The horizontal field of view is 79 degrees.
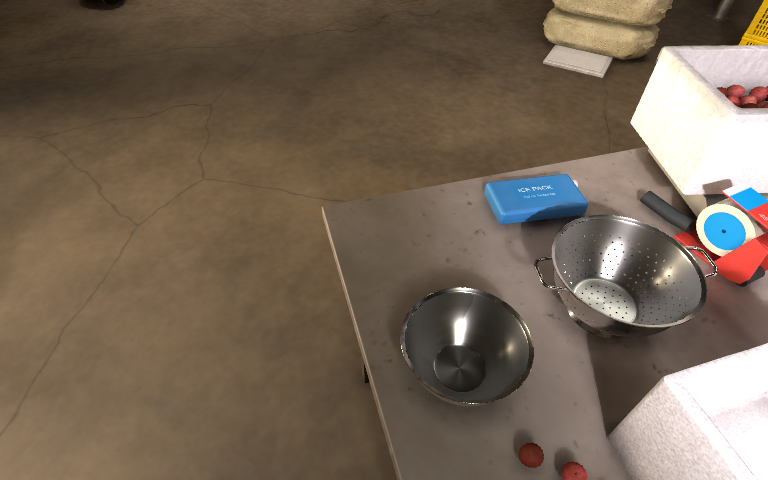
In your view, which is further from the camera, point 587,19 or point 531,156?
point 587,19

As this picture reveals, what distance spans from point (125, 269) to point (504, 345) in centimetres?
163.3

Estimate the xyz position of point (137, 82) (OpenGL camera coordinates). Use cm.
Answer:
(-152.5, 97.4, -287.1)

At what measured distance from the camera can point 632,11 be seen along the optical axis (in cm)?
289.7

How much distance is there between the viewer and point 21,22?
11.433ft

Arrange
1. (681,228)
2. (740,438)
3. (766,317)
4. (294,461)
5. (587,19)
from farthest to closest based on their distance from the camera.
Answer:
1. (587,19)
2. (294,461)
3. (681,228)
4. (766,317)
5. (740,438)

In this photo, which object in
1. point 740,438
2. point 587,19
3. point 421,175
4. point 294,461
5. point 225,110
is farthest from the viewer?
point 587,19

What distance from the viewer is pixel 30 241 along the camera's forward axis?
1942mm

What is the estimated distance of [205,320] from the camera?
1.68 m

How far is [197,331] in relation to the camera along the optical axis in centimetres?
164.7

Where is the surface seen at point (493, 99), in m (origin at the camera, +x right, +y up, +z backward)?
(0.651, 0.835, -2.759)

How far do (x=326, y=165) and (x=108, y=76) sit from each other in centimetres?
170.4

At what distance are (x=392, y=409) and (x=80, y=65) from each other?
131.73 inches

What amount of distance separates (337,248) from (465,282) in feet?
0.88

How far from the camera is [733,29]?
11.428 ft

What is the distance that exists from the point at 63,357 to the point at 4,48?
2796 mm

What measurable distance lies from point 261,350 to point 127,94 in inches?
80.39

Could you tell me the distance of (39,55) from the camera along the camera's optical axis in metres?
3.11

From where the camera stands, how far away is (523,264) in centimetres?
92.5

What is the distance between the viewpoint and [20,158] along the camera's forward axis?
2.33 metres

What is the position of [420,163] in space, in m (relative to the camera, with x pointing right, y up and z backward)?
(0.183, 0.383, -2.326)

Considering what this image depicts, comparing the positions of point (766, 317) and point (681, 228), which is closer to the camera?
point (766, 317)

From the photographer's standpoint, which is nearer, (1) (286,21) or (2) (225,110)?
(2) (225,110)
